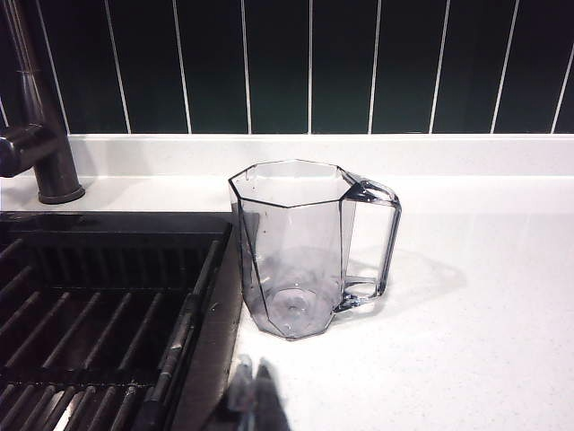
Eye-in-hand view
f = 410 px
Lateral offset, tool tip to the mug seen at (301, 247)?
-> 1.2 cm to the right
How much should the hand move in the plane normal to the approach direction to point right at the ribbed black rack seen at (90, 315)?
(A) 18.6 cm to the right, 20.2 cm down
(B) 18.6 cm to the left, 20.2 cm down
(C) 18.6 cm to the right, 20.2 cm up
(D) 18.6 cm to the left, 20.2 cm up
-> B
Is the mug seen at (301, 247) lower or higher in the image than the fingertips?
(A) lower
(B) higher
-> B
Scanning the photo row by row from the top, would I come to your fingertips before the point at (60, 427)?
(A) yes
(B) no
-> A
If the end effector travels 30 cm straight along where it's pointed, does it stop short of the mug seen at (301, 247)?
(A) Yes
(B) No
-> B
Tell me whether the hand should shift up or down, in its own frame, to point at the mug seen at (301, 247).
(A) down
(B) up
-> A
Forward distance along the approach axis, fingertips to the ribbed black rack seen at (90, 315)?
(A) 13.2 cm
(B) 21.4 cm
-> B
